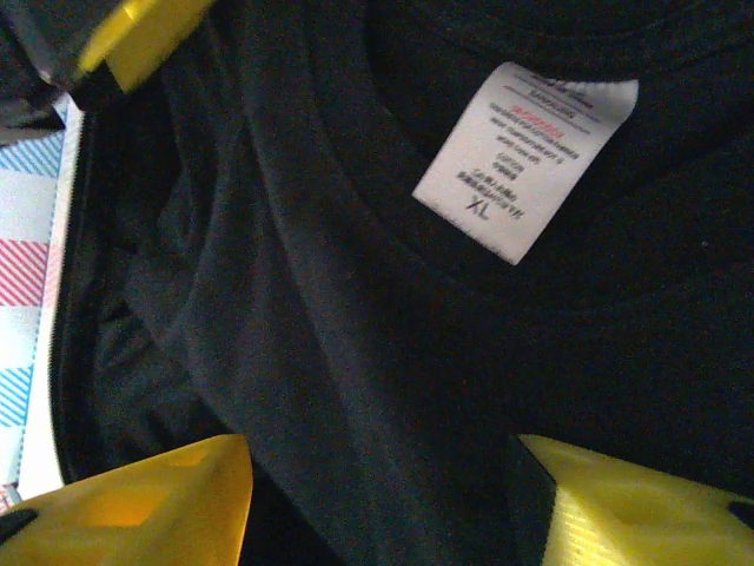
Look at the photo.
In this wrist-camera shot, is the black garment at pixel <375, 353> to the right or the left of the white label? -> left
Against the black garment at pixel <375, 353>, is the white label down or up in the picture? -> up
